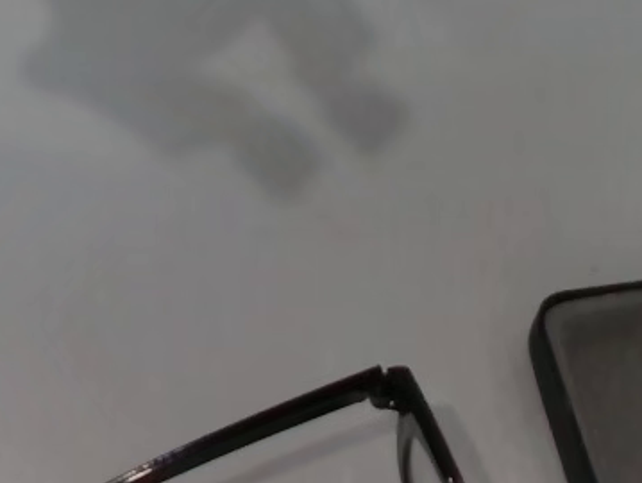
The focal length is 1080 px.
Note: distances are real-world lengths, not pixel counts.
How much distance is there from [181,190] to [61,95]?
4.4 centimetres

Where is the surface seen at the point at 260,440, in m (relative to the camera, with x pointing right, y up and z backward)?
(-0.014, -0.047, -0.258)

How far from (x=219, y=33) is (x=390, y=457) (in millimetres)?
129

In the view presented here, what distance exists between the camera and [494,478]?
0.846 ft

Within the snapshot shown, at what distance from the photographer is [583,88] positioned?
312 millimetres

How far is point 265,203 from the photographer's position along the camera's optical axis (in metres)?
0.289

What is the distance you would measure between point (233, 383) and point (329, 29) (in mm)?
110

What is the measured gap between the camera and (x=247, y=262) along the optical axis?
0.282 m

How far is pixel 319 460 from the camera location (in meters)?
0.259

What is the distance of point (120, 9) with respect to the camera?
1.010 feet

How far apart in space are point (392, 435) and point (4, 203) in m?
0.117

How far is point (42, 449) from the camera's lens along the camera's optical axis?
0.845 ft

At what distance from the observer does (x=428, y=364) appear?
0.273m

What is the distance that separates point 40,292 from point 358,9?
0.406 feet

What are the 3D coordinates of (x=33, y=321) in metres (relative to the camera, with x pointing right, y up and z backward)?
(-0.072, -0.020, -0.270)

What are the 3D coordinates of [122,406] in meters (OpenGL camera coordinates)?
(-0.048, -0.040, -0.264)

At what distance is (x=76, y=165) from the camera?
0.288 metres
